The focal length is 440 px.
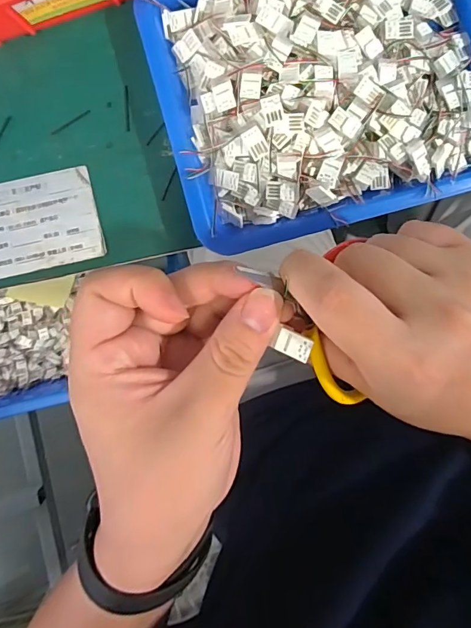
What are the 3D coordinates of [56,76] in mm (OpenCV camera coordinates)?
(-118, -157, 272)

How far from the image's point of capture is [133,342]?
0.200m

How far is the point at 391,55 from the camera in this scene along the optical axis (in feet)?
0.794

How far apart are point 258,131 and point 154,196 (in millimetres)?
87

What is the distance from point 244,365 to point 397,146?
0.164m

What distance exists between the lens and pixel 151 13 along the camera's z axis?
236 mm

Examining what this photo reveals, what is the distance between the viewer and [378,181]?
263 mm

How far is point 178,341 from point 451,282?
0.126 metres

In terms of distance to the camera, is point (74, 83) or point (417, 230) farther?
point (74, 83)

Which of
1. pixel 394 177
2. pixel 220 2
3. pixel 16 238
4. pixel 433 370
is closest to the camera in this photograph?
pixel 433 370

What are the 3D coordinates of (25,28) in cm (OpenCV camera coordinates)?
(-12.9, -17.5, 24.9)

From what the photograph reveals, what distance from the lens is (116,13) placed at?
0.836 feet

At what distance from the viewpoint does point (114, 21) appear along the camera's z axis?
256 mm

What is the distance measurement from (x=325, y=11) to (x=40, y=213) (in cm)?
22.2

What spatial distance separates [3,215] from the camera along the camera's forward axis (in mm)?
293

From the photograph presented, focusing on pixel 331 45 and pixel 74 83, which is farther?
pixel 74 83

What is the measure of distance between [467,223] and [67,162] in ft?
1.390

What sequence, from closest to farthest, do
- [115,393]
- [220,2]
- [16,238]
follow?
[115,393]
[220,2]
[16,238]

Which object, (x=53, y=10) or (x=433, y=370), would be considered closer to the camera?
(x=433, y=370)

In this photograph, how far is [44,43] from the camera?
0.878 feet

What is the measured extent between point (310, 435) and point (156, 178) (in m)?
0.228

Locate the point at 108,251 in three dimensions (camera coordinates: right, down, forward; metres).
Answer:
(-0.084, -0.045, 0.298)

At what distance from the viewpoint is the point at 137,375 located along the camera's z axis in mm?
196
